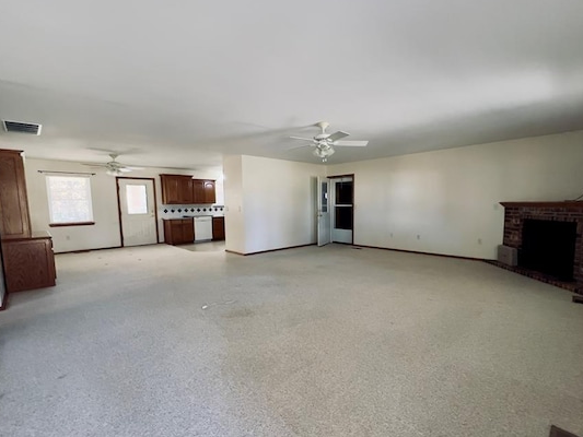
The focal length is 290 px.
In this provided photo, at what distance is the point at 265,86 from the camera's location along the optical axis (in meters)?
2.86

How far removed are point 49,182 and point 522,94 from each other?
31.2 ft

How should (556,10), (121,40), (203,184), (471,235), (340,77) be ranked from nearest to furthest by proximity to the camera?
(556,10) → (121,40) → (340,77) → (471,235) → (203,184)

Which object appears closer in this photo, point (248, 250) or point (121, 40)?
point (121, 40)

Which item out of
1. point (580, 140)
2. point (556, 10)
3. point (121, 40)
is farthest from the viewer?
point (580, 140)

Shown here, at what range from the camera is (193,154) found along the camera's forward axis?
22.4ft

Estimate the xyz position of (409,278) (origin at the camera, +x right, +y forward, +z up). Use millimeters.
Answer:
(1932, 4606, -978)

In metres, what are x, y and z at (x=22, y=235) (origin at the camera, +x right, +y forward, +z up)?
(-4.06, 4.66, -0.27)

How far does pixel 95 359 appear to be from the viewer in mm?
2436

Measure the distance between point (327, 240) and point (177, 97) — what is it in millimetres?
5970

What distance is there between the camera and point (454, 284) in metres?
4.20

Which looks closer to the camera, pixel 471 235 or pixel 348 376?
pixel 348 376

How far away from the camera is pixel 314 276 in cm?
482

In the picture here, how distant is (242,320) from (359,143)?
2.79m

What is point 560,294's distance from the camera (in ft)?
11.9

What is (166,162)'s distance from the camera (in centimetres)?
805

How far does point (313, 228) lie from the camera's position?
834 cm

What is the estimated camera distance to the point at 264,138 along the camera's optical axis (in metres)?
5.04

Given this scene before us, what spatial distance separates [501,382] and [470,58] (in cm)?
243

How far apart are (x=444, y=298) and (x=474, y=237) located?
2.93 metres

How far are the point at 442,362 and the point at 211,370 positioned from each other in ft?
5.89

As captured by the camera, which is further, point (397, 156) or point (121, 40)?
point (397, 156)

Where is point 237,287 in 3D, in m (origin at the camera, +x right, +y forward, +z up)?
(-0.77, 4.29, -1.03)
